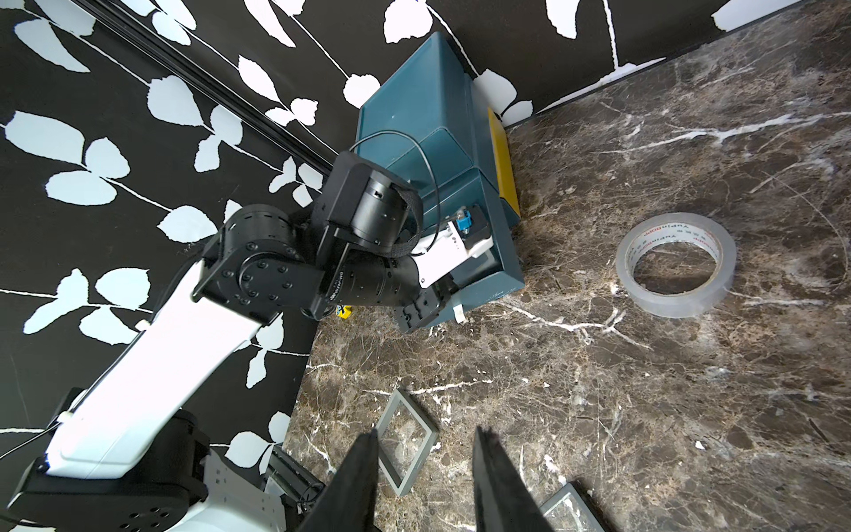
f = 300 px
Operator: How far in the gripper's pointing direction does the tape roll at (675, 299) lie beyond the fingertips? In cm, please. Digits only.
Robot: 19.5
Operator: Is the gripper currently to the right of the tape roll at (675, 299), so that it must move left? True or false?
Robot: false
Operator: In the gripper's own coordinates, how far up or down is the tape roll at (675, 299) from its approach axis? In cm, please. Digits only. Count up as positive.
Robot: -6.7
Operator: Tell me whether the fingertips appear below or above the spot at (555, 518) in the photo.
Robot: above
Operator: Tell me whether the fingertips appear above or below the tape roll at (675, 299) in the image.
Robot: below
